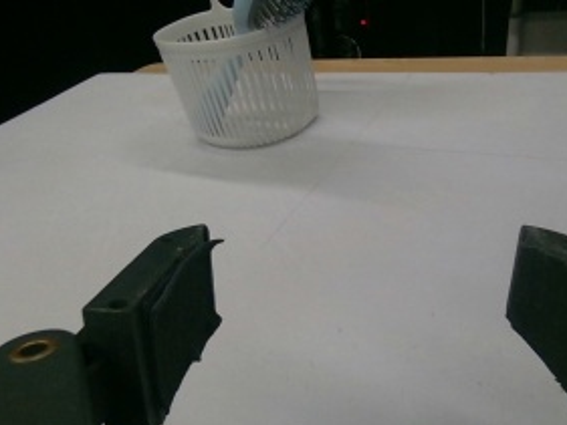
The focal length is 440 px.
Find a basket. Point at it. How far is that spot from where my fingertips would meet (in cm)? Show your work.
Where the fingertips would meet: at (360, 275), depth ≈ 11.2 cm
Basket: at (243, 75), depth ≈ 33.7 cm
Ahead = object depth − fingertip depth = 33.7 − 11.2 = 22.5 cm
Right of the fingertips ≈ -7.2 cm
Down from the fingertips ≈ -13.7 cm
Total distance = √(ahead² + right² + down²) = √(22.5² + (-7.2)² + (-13.7)²) = 27.3 cm
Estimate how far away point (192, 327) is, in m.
0.09
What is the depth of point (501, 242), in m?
0.24
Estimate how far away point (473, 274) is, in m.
0.23
